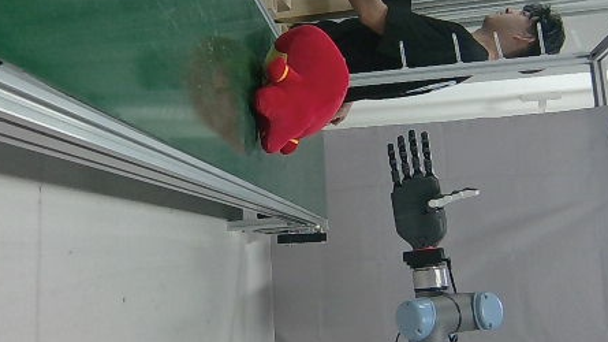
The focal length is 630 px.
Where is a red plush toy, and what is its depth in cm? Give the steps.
Pixel: (301, 96)
Endpoints: (280, 150), (322, 32)
Span in pixels = sqrt((322 - 280)^2 + (150 - 32)^2) = 125 px
Actual span: about 16.8 cm
Depth = focal length * actual span / span in pixels = 630 * 16.8 / 125 = 84.7 cm
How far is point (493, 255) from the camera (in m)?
1.66
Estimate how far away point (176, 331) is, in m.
1.02
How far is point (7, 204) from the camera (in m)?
0.60
